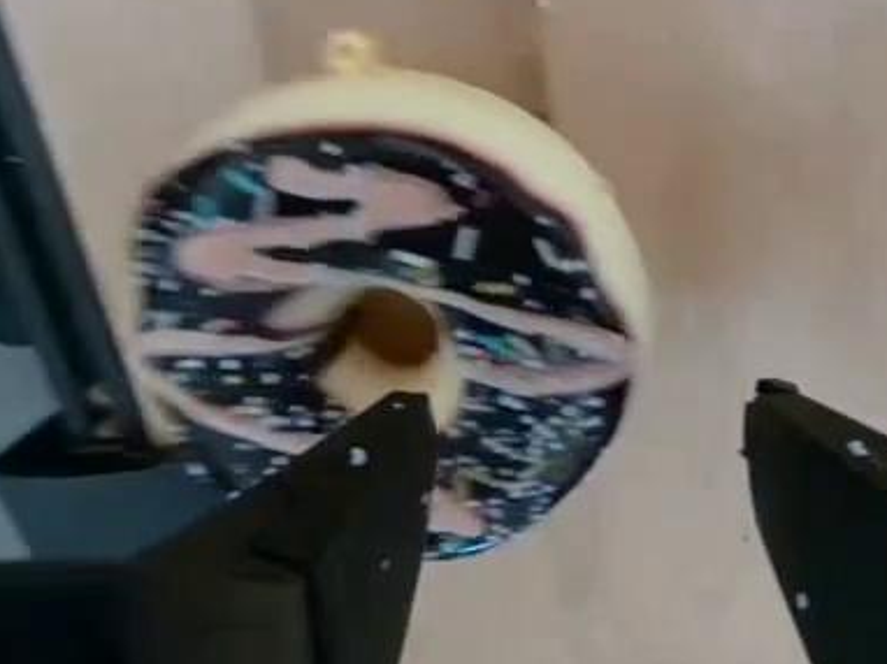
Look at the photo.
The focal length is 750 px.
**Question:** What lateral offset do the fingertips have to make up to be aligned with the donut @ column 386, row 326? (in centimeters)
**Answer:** 3.2 cm to the left.

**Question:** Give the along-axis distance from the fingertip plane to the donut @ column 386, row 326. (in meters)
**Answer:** 0.017 m.

